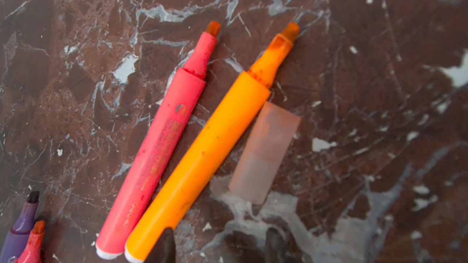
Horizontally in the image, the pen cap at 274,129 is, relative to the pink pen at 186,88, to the right.
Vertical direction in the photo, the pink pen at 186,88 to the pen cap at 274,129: down.
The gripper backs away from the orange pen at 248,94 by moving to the left.
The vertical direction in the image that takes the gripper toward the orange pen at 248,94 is up.
